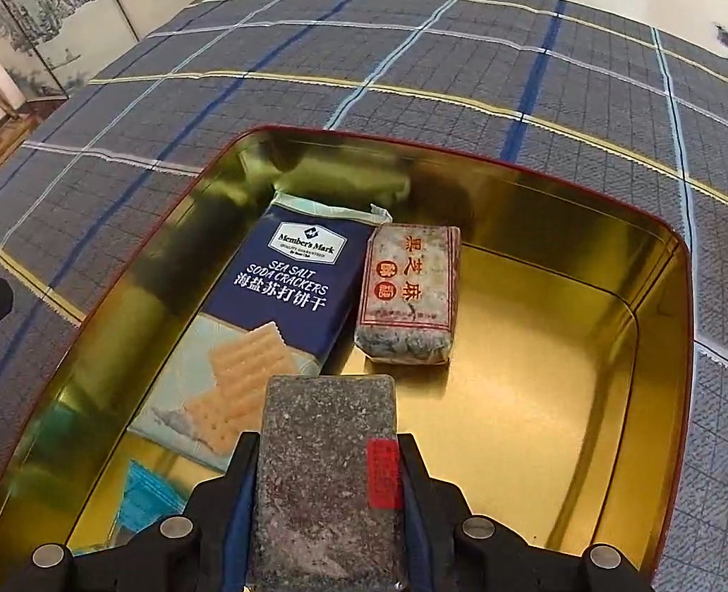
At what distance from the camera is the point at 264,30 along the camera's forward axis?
14.30 inches

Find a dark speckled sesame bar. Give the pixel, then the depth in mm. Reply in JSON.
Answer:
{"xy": [326, 475], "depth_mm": 97}

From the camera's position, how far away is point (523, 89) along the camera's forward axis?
0.25 metres

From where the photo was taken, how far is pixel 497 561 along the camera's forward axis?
64 millimetres

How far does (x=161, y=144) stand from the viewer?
10.58 inches

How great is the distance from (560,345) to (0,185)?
18.72 inches

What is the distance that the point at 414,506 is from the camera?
0.272ft

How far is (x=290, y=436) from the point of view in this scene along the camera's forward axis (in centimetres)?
10.4

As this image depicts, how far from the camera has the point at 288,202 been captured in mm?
186

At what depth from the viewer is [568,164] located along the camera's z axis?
207 mm

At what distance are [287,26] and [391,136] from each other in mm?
233

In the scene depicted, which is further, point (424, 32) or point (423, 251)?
point (424, 32)

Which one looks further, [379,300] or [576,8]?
[576,8]

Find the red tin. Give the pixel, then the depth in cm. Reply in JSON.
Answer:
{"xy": [668, 305], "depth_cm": 11.7}

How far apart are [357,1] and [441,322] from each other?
40.2cm

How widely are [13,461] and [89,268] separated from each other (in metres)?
0.14

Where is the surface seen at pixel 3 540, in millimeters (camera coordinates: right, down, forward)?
(-125, 84, 94)

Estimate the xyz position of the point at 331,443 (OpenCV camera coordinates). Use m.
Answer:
(-0.008, 0.036, 0.103)

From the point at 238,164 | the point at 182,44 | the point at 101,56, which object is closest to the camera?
the point at 238,164
